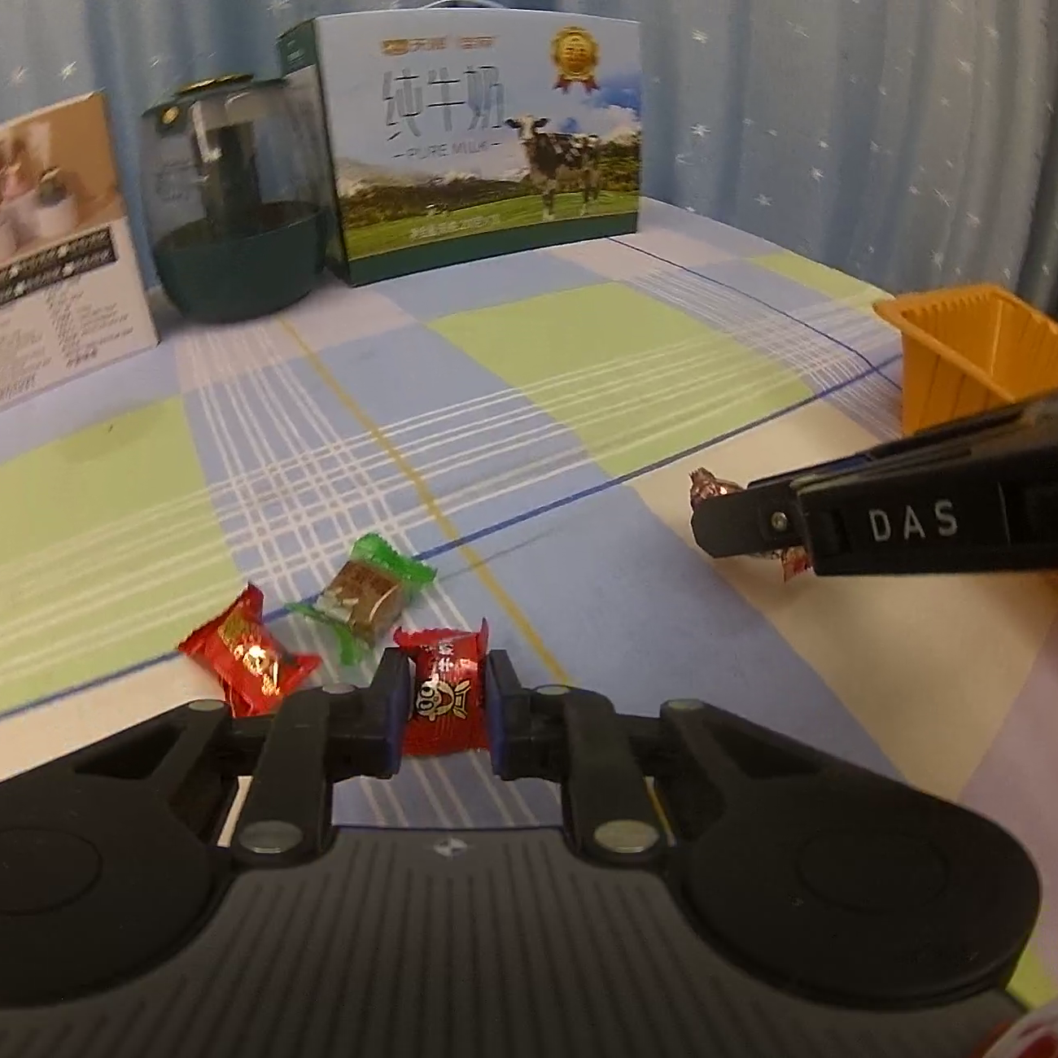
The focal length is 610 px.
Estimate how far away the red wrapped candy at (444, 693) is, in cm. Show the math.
Physical size ≈ 3.2 cm
Edge pixels: (440, 628), (449, 755)
Size in pixels = √((449 − 440)² + (755 − 628)²) = 127 px
Depth = focal length × physical size ÷ size in pixels = 610 × 3.2 ÷ 127 = 15.4 cm
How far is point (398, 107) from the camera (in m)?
0.343
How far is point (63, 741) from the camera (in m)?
0.154
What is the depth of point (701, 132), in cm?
59.7
